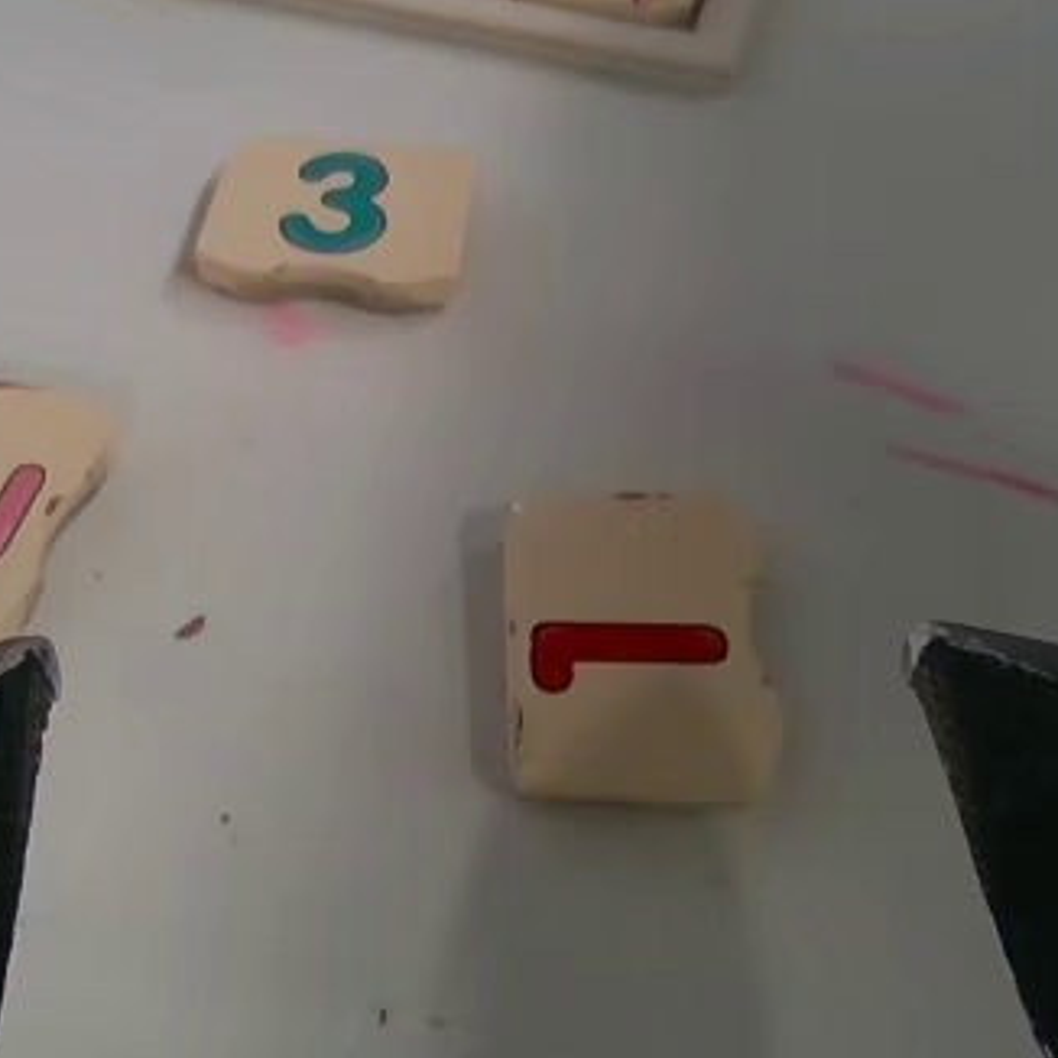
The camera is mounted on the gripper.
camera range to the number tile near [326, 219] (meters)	0.174
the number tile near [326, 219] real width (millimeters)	35
